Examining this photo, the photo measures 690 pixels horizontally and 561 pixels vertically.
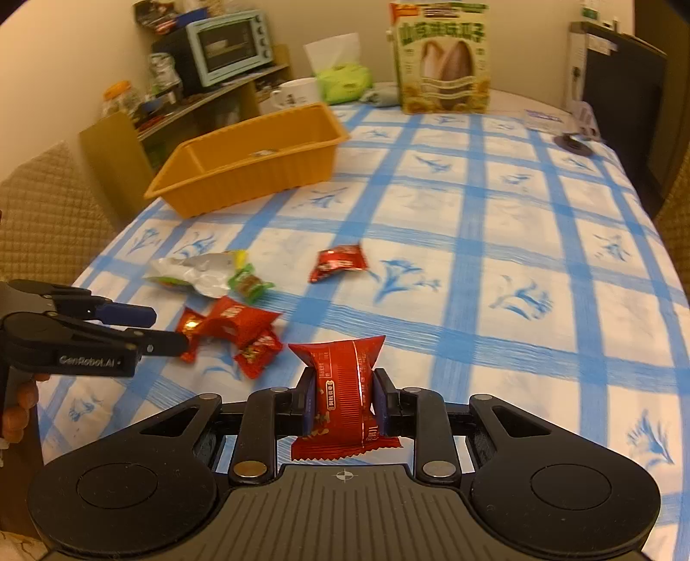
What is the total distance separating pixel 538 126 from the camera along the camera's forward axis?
485 millimetres

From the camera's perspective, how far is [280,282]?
295 mm

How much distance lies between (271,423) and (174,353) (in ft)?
0.536

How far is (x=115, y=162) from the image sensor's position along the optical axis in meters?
0.818

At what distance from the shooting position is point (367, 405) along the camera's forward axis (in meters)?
0.123

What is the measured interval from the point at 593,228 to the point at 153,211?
0.633m

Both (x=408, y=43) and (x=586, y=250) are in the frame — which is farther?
(x=408, y=43)

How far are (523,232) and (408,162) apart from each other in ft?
0.657

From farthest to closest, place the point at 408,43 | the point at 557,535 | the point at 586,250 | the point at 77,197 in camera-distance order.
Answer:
the point at 77,197 > the point at 408,43 > the point at 586,250 > the point at 557,535

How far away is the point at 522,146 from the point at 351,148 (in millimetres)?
295

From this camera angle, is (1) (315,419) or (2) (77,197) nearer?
(1) (315,419)

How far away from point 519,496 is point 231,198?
43.1 centimetres

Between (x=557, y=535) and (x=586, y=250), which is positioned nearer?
(x=557, y=535)

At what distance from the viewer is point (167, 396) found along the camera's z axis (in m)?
0.228

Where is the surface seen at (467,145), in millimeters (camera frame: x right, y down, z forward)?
(198, -246, 450)

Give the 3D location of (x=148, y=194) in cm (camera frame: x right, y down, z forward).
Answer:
(-25.1, -13.3, 34.3)

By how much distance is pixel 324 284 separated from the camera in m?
0.286

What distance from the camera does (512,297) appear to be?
248 mm

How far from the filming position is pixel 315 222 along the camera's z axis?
0.350 m

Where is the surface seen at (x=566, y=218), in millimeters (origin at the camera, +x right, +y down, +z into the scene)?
(263, -96, 309)

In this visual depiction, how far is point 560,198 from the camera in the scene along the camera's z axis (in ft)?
1.099

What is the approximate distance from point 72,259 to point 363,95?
0.988 m

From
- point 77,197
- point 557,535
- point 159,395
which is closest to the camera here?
point 557,535
